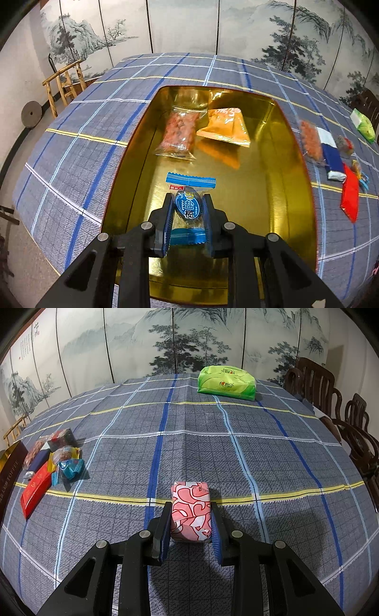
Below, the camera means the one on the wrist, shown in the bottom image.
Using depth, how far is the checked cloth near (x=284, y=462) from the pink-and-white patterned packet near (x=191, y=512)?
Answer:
About 0.145 metres
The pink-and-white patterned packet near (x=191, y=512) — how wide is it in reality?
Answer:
About 0.029 metres
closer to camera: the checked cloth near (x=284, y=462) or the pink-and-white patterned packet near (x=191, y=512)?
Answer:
The pink-and-white patterned packet
